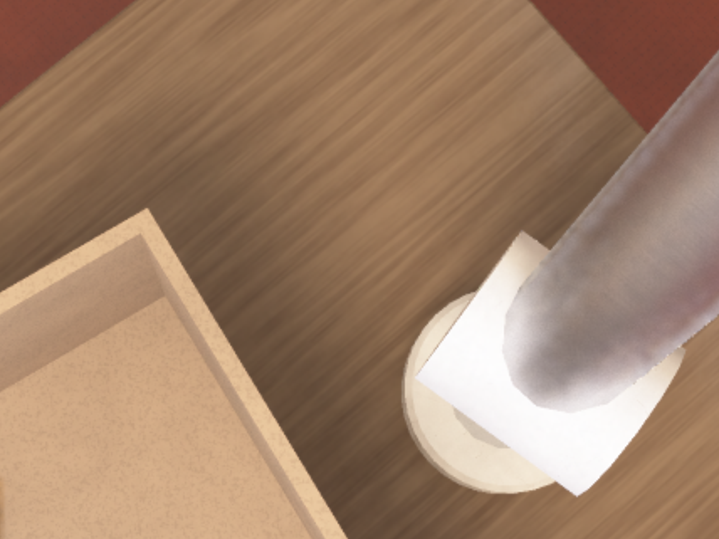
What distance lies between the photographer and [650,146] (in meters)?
0.658

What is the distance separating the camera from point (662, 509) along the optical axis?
1074mm

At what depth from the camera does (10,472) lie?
1.053 meters

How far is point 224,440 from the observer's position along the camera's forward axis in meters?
1.063

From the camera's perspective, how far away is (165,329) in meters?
1.071

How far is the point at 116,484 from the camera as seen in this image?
1.055m
